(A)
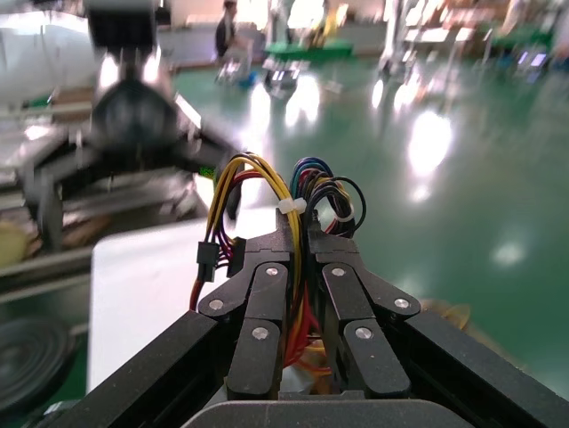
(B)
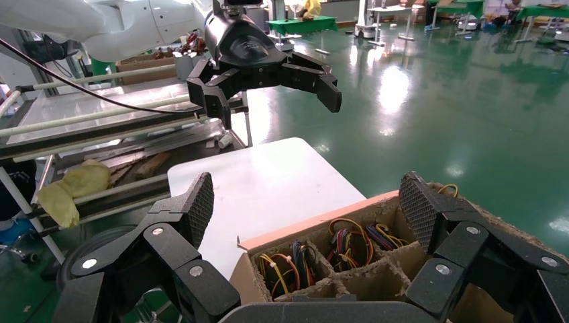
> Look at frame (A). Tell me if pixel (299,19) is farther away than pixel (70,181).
yes
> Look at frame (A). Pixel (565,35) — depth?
499.0 cm
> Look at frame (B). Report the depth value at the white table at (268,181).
109.6 cm
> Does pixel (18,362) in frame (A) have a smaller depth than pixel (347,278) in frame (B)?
no
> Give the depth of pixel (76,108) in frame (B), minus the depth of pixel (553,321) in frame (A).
-44.5 cm
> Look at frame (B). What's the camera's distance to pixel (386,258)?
43.9 cm
